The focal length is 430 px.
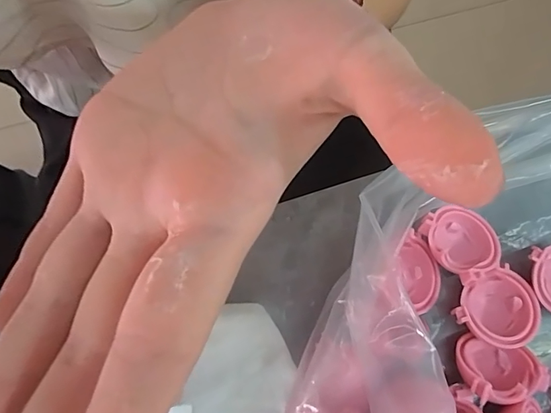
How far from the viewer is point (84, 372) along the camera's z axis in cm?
10.9

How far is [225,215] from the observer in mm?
103

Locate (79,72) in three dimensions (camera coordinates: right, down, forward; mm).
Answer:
(-128, -91, 322)

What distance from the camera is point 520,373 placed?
141 mm

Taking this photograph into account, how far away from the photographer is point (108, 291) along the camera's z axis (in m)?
0.115

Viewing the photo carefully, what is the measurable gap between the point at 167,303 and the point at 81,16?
7.39 inches

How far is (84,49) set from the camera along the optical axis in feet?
0.948

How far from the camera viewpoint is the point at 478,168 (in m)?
0.075

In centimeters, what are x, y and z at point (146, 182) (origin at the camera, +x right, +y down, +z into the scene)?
(-3.0, -0.6, 11.3)

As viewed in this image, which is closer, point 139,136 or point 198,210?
point 198,210

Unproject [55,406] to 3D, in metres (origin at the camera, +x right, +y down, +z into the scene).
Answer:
(-0.048, 0.045, 0.108)

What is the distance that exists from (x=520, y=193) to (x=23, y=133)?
97.7 cm

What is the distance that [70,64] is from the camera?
313 mm

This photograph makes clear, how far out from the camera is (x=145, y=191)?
0.369 ft

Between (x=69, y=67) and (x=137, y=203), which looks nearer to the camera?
(x=137, y=203)

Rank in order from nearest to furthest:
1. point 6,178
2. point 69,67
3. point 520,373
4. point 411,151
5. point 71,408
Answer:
point 411,151
point 71,408
point 520,373
point 69,67
point 6,178

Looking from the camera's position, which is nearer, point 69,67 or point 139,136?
point 139,136

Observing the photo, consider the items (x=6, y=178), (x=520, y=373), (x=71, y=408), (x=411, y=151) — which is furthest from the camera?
(x=6, y=178)

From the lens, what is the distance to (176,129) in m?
0.121

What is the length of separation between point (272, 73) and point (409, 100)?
4.2cm

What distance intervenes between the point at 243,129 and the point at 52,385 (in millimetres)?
74

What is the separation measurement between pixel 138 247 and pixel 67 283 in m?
0.021

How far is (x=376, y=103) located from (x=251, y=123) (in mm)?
32
